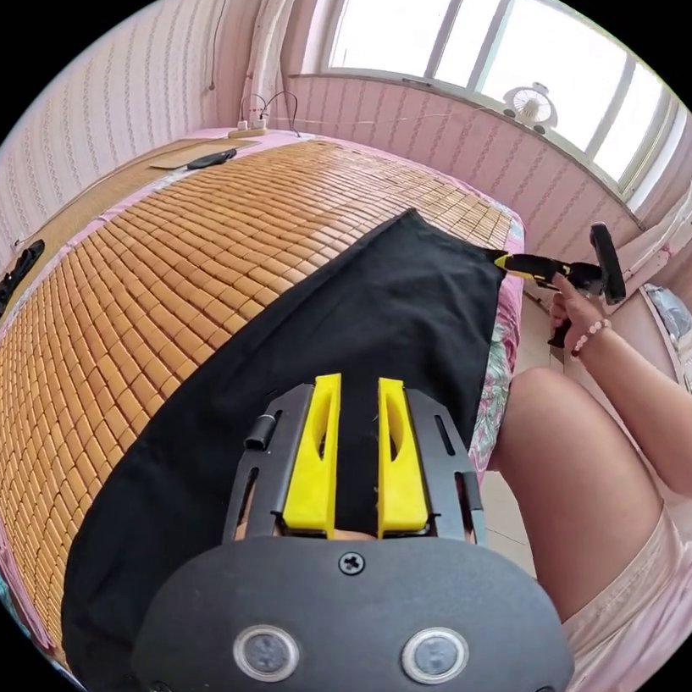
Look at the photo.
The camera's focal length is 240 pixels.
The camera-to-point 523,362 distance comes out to 40.4 in.
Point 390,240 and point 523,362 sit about 43.4 in from each other.
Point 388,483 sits 2.6 in from the camera.
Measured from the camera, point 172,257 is 12.1 in away.
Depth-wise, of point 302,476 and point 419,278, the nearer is point 302,476.
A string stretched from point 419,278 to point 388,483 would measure 11.7 in.
